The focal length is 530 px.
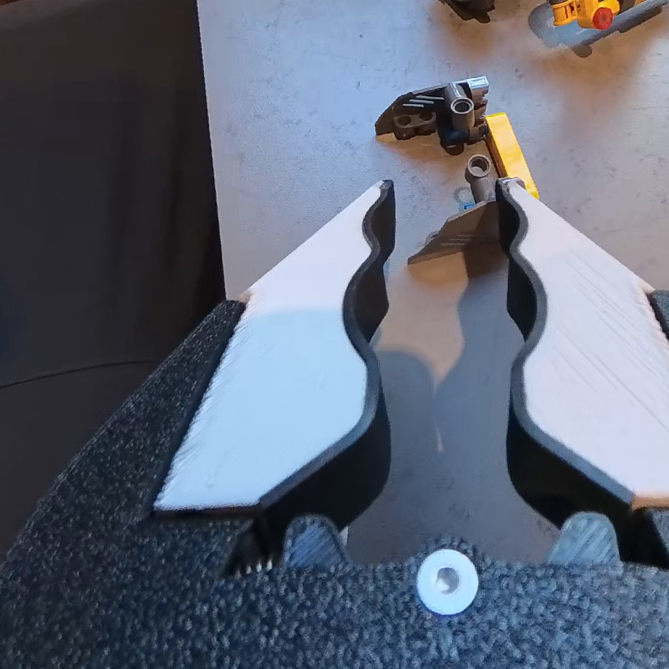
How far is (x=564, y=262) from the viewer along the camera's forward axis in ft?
0.315

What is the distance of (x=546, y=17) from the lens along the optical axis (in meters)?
0.192

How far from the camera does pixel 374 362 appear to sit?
3.30 inches

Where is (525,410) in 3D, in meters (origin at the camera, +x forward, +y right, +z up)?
(0.073, 0.027, -0.011)

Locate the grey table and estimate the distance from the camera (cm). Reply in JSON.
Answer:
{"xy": [298, 35], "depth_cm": 20.4}

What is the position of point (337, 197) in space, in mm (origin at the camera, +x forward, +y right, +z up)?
(183, 2, 48)

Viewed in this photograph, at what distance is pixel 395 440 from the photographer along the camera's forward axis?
16.1cm

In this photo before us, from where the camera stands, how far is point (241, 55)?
204 mm

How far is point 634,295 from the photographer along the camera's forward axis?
0.086 meters

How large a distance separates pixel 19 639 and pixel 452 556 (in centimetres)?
4.2

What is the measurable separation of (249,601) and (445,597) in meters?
0.019

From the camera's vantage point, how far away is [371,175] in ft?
0.603

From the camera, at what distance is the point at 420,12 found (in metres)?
0.200
